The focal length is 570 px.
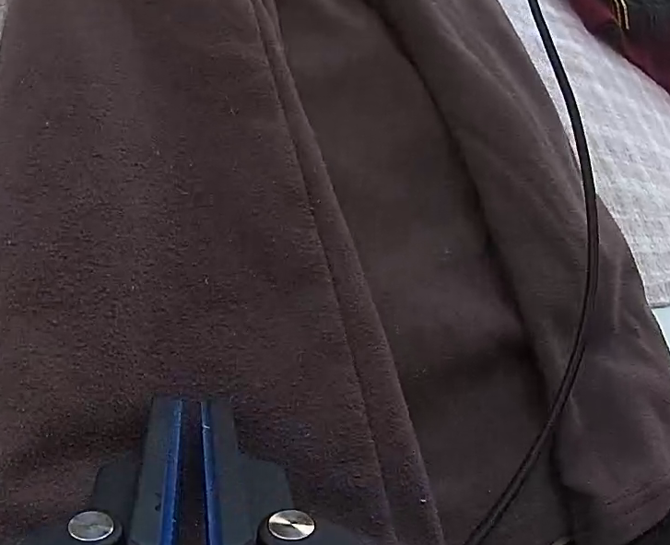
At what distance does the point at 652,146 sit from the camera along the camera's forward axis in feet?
1.166

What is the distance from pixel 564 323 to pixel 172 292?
0.448 ft

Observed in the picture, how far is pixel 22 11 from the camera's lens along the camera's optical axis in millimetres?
138

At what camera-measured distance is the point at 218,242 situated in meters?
0.130

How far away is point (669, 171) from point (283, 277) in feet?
1.136

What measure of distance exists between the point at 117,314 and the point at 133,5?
9.7 centimetres

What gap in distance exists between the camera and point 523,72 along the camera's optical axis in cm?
22.8

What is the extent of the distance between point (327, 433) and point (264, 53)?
10.9 centimetres

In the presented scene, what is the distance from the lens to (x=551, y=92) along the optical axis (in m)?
0.301

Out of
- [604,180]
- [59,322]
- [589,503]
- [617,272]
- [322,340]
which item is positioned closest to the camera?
[59,322]

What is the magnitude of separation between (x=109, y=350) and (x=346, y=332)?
0.184 feet

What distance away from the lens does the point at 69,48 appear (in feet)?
0.443

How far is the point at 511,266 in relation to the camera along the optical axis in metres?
0.192

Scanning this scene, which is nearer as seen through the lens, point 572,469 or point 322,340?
point 322,340

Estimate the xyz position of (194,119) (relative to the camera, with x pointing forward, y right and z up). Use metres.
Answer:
(0.139, -0.035, 0.040)

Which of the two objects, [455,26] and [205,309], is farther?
[455,26]

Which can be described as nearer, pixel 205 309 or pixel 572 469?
pixel 205 309

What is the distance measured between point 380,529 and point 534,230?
118 mm

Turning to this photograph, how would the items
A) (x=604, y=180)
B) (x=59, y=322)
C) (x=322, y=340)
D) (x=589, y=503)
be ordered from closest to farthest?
(x=59, y=322), (x=322, y=340), (x=589, y=503), (x=604, y=180)

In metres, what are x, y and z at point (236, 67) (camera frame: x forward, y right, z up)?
(0.151, -0.026, 0.058)

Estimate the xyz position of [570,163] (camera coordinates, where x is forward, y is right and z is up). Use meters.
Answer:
(0.218, 0.100, 0.043)

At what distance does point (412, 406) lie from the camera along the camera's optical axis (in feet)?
0.514

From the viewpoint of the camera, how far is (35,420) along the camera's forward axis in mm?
99
